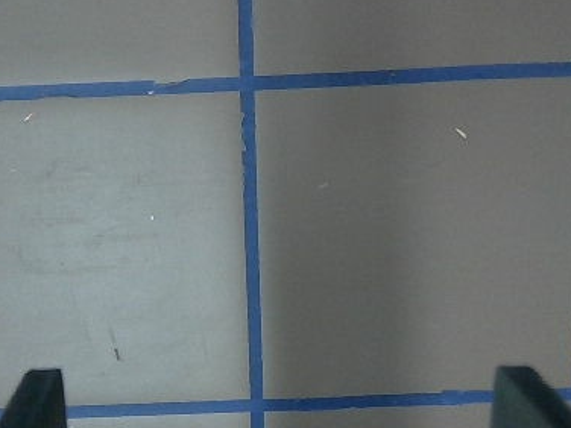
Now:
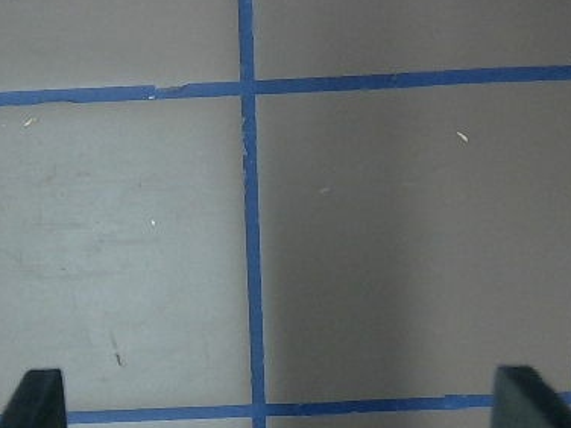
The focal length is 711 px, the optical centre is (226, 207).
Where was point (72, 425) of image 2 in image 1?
[71, 421]
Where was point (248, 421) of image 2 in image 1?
[246, 416]
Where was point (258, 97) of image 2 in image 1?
[258, 93]
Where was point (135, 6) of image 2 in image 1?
[135, 2]
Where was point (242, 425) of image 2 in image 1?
[240, 420]
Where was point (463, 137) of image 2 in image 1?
[462, 134]
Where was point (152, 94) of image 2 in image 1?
[151, 90]
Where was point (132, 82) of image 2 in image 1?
[132, 78]
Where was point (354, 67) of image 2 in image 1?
[353, 63]
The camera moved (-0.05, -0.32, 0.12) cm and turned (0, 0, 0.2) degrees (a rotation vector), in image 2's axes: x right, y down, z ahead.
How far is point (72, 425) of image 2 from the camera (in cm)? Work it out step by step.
In image 1: (71, 421)
Lens distortion: small
Corrected for the turn = (71, 421) rotated by (0, 0, -0.2) degrees = (72, 422)
Disparity in y = 422 - 425 = -3 px, too small to triangulate
Depth by eye ≈ 53.3 cm
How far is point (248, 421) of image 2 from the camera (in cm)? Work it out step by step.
In image 1: (246, 416)
Lens distortion: small
Corrected for the turn = (246, 416) rotated by (0, 0, -0.2) degrees = (247, 416)
Disparity in y = 416 - 421 = -5 px, too small to triangulate
Depth by eye ≈ 53.0 cm
